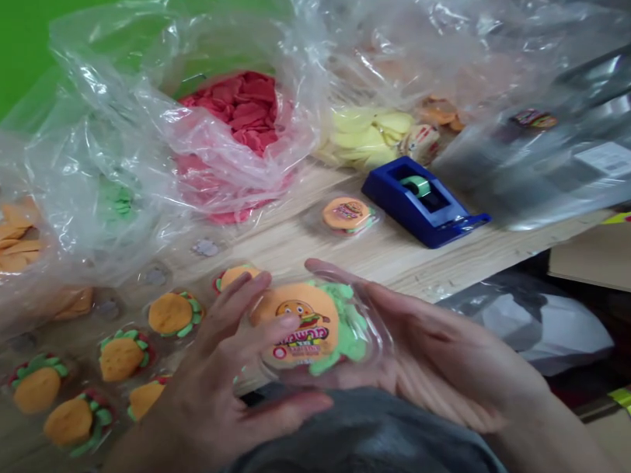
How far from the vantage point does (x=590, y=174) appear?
0.285 meters

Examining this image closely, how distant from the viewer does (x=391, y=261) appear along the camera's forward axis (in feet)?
1.178

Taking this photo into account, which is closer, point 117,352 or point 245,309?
point 245,309

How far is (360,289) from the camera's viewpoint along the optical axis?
0.168 meters

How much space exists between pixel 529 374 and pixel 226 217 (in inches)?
13.47

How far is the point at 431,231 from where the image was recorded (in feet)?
1.123

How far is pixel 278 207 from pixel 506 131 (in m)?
0.293

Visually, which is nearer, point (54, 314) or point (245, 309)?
point (245, 309)

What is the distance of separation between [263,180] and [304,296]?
179mm

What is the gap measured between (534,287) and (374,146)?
780mm

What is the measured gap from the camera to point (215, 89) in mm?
395

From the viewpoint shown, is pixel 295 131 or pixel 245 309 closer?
pixel 245 309

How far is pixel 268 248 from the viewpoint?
36.0 cm

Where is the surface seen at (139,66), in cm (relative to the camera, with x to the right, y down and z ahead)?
(-22.1, -28.8, 25.0)

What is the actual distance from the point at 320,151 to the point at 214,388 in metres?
0.372

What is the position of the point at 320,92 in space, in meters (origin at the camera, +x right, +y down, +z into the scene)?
(0.005, -0.238, 0.293)

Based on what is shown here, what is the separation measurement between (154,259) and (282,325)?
297 mm

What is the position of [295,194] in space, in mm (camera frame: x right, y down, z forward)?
(-34, -90, 388)

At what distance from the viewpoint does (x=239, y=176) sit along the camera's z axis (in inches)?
10.33

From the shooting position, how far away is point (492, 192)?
1.178 feet

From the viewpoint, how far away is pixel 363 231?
349 millimetres
